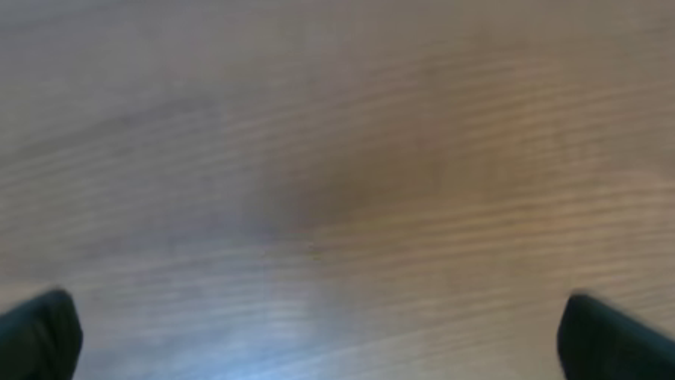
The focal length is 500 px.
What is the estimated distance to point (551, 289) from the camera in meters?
0.349

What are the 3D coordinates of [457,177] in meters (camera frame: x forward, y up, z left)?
(0.368, 0.009, -0.088)

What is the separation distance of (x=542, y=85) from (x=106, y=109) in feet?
1.110

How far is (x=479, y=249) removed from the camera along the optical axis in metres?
0.355

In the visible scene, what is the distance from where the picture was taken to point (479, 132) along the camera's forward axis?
1.238 ft

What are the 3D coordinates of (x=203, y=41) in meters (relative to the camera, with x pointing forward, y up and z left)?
(0.388, 0.119, 0.107)

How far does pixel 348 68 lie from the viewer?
1.269 feet

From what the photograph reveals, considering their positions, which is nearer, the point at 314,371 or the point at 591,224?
the point at 314,371

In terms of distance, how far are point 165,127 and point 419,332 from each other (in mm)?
235

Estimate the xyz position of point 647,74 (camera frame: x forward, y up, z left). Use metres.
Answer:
(0.395, 0.091, -0.245)

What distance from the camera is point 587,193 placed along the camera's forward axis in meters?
0.368

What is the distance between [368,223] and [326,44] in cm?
14.7

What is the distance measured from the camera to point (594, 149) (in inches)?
14.84

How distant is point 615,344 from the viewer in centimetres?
8.1

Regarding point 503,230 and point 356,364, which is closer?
point 356,364

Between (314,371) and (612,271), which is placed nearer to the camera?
(314,371)

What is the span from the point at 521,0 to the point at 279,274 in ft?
0.971

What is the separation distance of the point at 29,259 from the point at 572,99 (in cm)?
41.8

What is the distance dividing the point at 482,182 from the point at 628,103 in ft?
0.447

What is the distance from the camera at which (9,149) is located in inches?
14.14

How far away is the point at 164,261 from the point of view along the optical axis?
1.127ft
